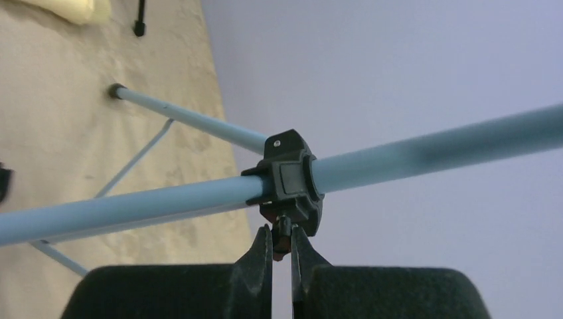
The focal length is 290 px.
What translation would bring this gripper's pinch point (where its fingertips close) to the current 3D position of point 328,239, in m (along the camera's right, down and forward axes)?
(0.086, 0.117, 0.430)

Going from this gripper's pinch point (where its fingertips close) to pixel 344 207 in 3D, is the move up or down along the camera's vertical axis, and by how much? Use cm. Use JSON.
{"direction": "down", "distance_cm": 5.1}

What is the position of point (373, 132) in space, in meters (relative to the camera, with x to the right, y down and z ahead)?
(0.164, -0.057, 0.544)

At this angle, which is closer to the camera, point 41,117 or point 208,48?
point 41,117

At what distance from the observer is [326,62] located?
0.567 meters

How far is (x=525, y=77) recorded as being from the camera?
1.529 ft

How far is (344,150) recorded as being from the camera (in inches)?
22.09

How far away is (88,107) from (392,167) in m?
0.357

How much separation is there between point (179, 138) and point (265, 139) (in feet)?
1.109

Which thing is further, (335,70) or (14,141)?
(335,70)

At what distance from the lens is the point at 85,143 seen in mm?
326

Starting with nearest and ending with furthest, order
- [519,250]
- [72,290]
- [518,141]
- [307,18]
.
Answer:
[72,290] → [518,141] → [519,250] → [307,18]

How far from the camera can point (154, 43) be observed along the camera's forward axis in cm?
47.2

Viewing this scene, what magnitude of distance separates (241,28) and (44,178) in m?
0.483

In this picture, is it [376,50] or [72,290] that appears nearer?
[72,290]

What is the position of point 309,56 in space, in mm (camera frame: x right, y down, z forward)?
(46, -214, 578)

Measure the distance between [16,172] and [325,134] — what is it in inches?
17.92

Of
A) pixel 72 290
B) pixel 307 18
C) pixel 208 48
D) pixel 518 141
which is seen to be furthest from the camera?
pixel 208 48

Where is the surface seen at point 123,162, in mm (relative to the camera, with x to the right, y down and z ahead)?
(-209, -1, 367)

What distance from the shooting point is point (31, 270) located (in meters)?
0.254

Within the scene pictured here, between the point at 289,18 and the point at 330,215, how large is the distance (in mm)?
408

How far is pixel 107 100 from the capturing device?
36.5 centimetres

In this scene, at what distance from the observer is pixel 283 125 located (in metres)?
0.600

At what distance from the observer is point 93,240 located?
0.309m

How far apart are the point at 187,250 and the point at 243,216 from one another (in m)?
0.188

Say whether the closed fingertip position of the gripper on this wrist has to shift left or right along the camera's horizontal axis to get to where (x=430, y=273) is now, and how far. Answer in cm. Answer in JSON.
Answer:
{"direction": "right", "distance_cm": 1.9}

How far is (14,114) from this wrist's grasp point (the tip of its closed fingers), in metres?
0.293
